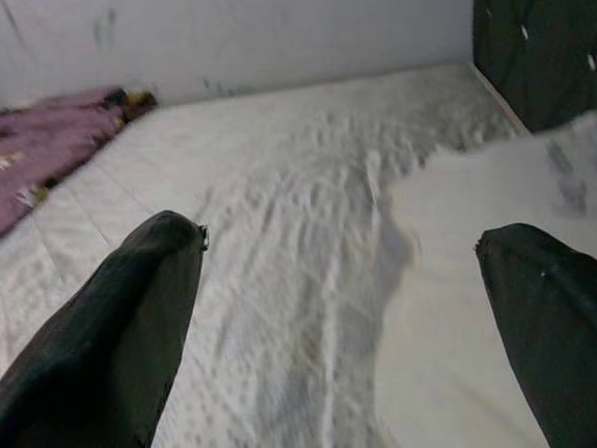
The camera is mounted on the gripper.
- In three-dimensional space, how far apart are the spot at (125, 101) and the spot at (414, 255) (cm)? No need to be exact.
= 127
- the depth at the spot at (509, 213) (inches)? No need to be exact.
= 15
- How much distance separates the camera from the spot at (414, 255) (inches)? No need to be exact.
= 16
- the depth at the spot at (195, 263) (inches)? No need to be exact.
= 4
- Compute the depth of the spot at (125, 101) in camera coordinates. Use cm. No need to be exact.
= 139
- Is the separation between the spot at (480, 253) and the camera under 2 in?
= no
